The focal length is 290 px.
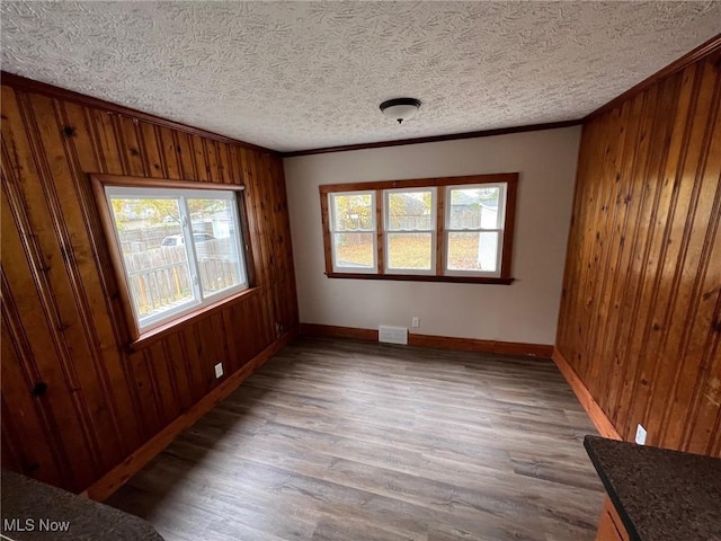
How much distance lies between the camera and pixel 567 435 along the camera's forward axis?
209 centimetres

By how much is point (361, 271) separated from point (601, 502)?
106 inches

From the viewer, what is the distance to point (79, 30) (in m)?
1.02

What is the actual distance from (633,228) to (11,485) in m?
3.17

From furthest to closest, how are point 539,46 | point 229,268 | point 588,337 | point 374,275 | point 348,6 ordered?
point 374,275 → point 229,268 → point 588,337 → point 539,46 → point 348,6

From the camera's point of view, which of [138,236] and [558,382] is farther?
[558,382]

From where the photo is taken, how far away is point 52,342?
1.51m

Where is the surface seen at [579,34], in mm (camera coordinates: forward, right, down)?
(1179, 902, -971)

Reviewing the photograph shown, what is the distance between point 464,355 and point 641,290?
5.94ft

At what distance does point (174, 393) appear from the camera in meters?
2.22

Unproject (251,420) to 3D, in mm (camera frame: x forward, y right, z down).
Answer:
(2373, -901, 1246)

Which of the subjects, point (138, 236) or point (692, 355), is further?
point (138, 236)

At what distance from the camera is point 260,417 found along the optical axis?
7.89ft

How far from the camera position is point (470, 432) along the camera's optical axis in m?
2.17

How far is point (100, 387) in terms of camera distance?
1.75 metres

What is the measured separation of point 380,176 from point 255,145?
136 centimetres

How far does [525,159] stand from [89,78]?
323 centimetres

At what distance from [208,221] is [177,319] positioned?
92cm

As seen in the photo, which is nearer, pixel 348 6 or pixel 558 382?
pixel 348 6

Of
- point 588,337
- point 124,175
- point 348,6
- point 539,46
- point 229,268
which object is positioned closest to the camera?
point 348,6

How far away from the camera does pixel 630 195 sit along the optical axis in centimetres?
189

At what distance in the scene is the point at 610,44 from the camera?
1.27 m

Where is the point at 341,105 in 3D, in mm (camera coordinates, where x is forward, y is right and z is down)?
(1907, -124, -1099)
